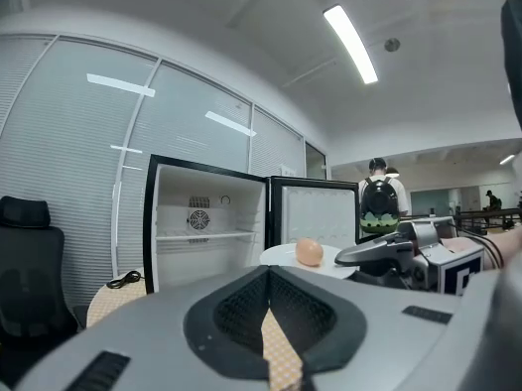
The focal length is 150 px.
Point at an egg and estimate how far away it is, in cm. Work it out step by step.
Pixel: (309, 253)
Endpoints: (296, 252), (323, 252)
Size in pixels = 323 - 296 = 27 px
Real size ≈ 4.2 cm
Distance = focal length · real size / size in pixels = 150 · 4.2 / 27 = 23.3 cm
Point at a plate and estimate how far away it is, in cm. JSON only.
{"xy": [342, 273], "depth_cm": 17.3}
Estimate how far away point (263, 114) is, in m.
1.76
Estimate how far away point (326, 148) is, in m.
2.98
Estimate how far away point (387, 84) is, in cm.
210.2
